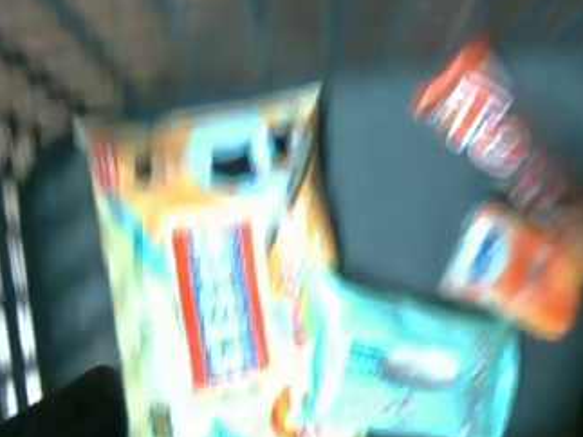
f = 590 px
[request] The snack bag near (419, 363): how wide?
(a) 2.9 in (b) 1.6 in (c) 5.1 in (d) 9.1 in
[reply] a
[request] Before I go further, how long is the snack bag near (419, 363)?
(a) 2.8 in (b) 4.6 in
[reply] b
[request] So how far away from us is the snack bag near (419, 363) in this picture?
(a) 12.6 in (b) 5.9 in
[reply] a
